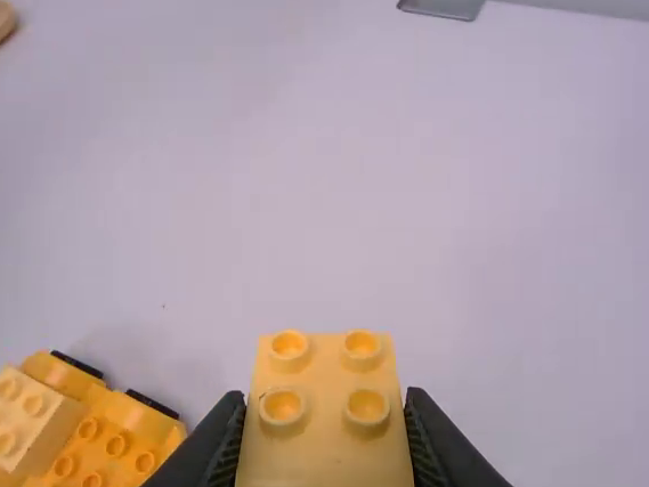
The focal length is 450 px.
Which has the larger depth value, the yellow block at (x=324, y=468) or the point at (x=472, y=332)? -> point at (x=472, y=332)
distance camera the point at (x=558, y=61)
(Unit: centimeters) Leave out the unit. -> 30.7
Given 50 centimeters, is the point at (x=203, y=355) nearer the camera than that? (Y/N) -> Y
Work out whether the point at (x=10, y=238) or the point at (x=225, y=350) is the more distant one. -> point at (x=10, y=238)
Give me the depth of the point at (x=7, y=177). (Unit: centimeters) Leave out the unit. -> 31.4
